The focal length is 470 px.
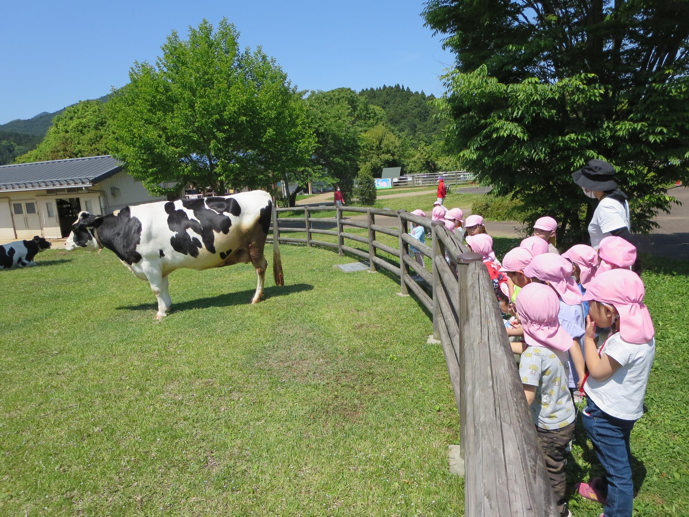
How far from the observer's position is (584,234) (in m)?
10.2

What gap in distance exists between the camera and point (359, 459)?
3416mm

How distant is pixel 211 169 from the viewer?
66.5ft

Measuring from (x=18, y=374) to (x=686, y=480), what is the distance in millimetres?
6456

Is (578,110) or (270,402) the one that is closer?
(270,402)

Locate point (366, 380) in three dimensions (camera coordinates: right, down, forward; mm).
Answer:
(215, 1222, 4664)

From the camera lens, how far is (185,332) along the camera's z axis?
6559mm

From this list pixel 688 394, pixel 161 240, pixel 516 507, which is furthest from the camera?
pixel 161 240

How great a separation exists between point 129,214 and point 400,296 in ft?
15.6

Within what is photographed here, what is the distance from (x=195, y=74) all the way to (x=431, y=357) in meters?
18.1

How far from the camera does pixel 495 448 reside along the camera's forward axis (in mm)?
1479

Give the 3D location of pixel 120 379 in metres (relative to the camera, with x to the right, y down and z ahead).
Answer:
(-2.45, 1.32, 5.09)

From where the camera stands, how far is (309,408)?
4.16 meters

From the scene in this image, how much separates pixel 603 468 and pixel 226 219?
20.9 ft

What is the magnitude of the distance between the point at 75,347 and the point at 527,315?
5.94m

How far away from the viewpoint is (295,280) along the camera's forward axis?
9531mm

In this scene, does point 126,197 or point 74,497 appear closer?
point 74,497

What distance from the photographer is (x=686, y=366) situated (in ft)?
15.2

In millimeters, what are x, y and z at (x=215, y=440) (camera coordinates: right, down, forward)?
(-1039, 1467, 3764)

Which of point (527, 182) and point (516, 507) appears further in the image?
point (527, 182)

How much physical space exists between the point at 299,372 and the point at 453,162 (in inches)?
305

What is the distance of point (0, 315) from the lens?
8266 mm

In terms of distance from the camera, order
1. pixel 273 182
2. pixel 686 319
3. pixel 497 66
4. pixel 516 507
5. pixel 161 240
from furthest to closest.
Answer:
pixel 273 182 > pixel 497 66 > pixel 161 240 > pixel 686 319 > pixel 516 507
